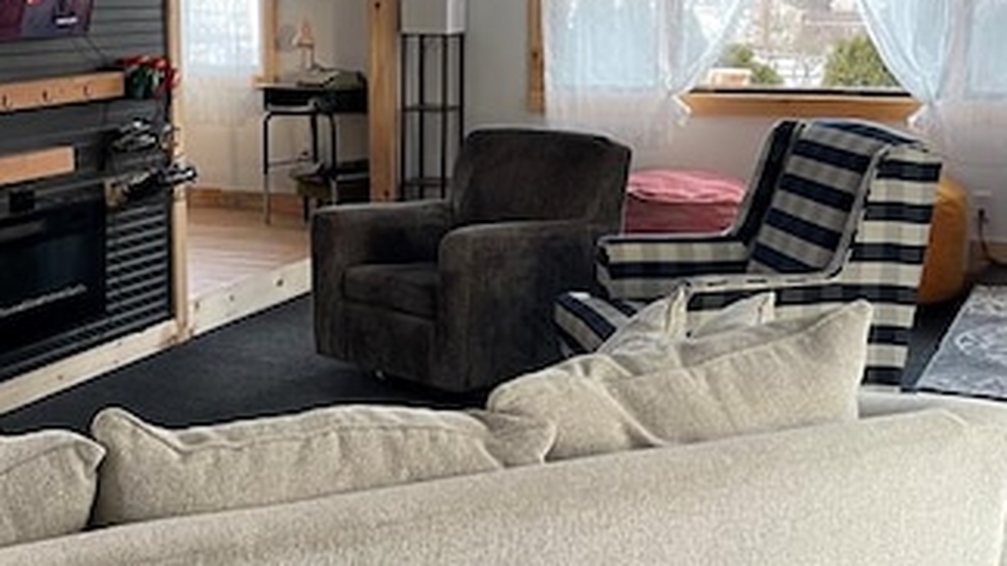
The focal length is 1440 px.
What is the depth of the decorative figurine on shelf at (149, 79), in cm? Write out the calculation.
Edges: (123, 79), (178, 79)
Actual size ≈ 20.5 cm
Apparent size = 178 - 123 = 55 px
Distance = focal length × actual size / apparent size = 1440 × 20.5 / 55 = 536.7 cm
